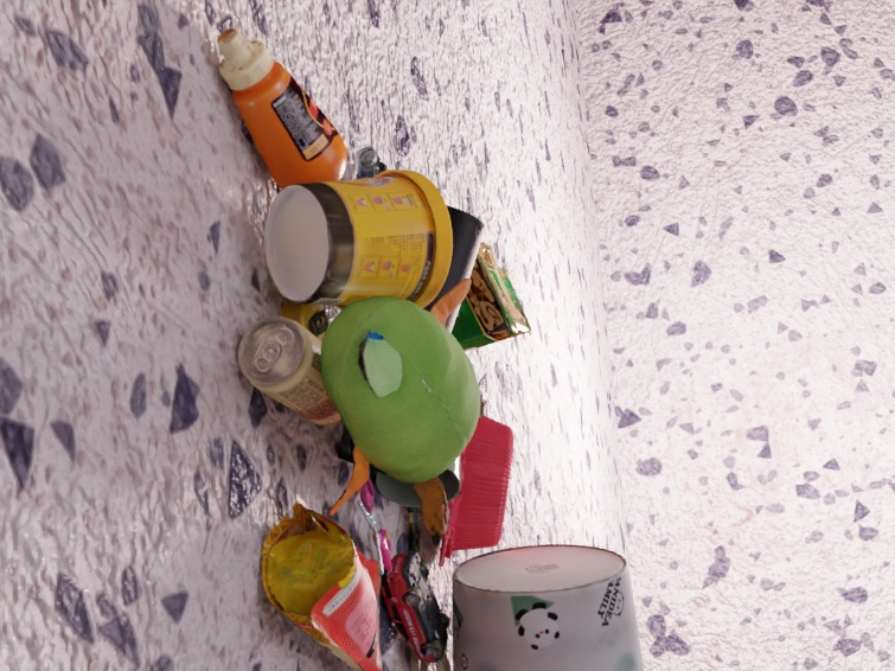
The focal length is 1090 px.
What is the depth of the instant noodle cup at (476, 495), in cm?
120.1
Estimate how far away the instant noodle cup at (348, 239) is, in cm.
88.1
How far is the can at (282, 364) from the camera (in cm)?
85.2
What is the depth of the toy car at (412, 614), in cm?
107.0
